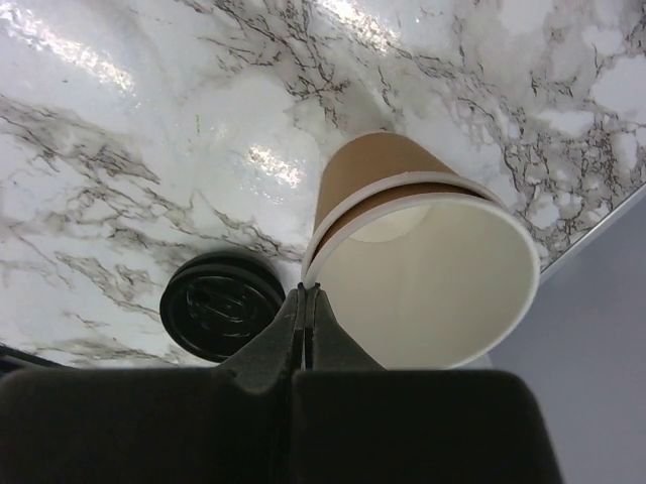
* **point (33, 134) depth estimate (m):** 0.239
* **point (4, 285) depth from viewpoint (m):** 0.296
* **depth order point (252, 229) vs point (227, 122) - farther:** point (252, 229)
